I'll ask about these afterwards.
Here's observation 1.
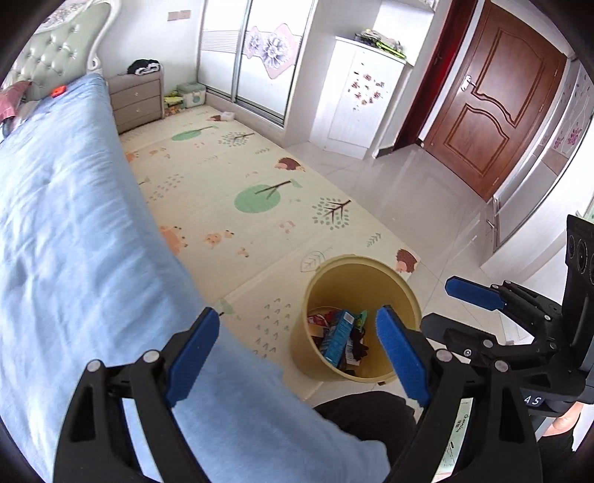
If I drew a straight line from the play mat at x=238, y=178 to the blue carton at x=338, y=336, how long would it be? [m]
roughly 0.803 meters

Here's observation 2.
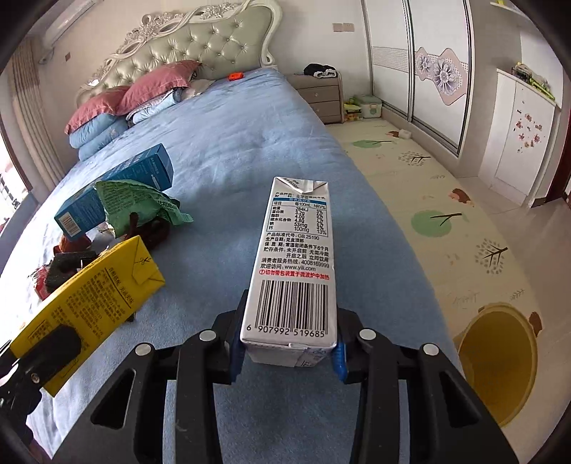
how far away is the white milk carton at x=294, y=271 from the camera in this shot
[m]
roughly 0.094 meters

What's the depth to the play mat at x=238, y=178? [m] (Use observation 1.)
roughly 0.998 meters

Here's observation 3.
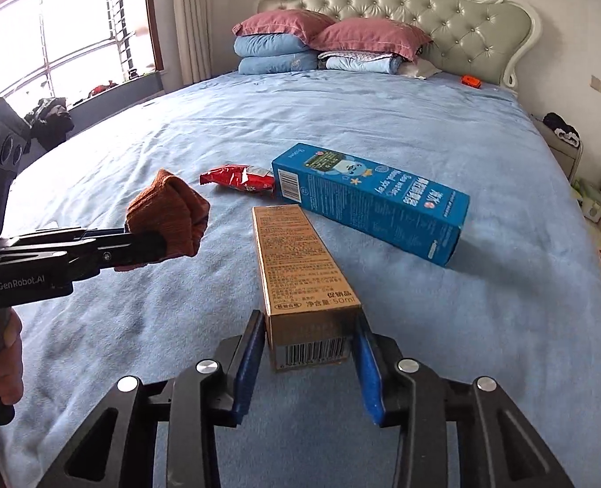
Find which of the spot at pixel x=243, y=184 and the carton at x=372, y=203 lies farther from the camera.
the spot at pixel x=243, y=184

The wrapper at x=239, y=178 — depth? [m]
roughly 0.282 meters

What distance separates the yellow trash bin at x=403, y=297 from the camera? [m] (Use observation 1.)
roughly 0.500 meters

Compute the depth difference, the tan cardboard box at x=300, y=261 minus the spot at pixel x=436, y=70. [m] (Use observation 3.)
roughly -1.095 meters

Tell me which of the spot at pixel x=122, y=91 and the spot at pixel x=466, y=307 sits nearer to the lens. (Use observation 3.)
the spot at pixel x=466, y=307

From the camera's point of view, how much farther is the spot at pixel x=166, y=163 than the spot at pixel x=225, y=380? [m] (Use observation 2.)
roughly 0.146 meters

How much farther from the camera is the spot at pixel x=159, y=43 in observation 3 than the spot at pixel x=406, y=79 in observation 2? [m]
0.447 meters

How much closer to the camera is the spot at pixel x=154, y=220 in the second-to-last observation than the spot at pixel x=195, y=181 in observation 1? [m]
0.740 meters

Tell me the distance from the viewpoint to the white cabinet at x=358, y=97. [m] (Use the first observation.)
roughly 1.038 meters

